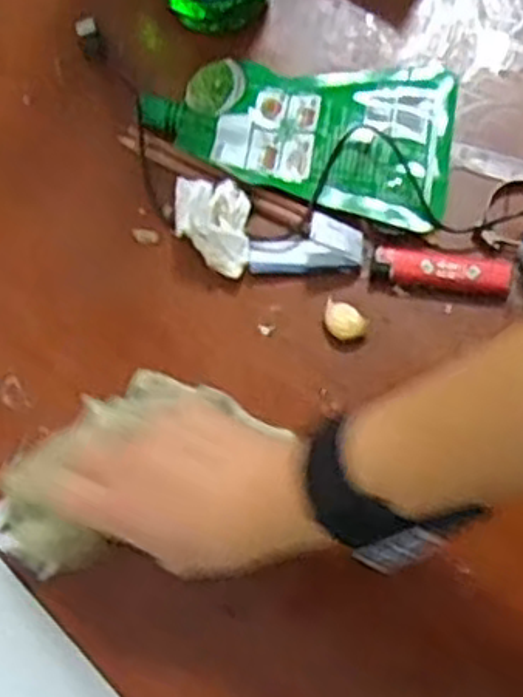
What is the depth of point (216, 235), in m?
0.54
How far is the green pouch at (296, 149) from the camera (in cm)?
57.6
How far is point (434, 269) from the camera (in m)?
0.55
